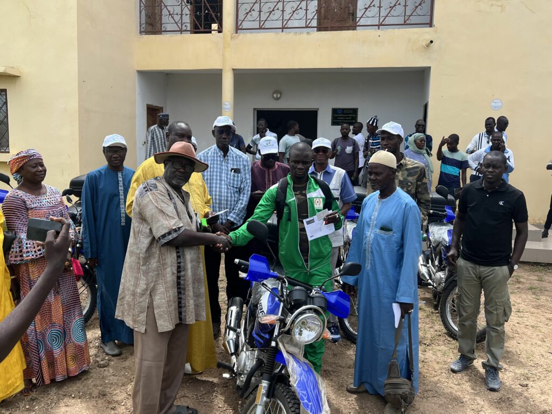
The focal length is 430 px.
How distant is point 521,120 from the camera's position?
8.80m

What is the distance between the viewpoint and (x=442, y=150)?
872 centimetres

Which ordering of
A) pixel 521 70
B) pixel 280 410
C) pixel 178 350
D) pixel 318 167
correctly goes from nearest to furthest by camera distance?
1. pixel 280 410
2. pixel 178 350
3. pixel 318 167
4. pixel 521 70

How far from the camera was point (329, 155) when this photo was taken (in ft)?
15.3

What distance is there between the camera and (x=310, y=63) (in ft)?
31.9

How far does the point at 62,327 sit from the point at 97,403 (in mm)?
708

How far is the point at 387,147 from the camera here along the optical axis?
4473 millimetres

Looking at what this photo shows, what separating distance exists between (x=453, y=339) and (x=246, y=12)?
896 cm

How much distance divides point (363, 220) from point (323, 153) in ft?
4.30

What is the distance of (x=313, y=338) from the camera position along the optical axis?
2.46 metres

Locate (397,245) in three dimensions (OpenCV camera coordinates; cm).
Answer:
(92, 29, 326)

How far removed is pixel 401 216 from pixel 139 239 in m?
1.86

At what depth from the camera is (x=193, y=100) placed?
12023 millimetres

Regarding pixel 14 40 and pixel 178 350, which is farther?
pixel 14 40

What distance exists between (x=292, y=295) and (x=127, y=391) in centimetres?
193

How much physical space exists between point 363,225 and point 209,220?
4.04 ft

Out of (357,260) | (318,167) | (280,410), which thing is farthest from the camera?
(318,167)

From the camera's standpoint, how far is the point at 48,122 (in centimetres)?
904

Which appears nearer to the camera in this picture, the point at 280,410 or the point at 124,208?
the point at 280,410

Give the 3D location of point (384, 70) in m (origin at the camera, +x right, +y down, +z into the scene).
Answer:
(2.56, -3.23, 10.22)

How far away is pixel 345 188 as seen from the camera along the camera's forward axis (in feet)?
15.0

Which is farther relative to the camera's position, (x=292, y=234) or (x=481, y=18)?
(x=481, y=18)

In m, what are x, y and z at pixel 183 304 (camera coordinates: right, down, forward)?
(-0.61, 0.63, 2.81)
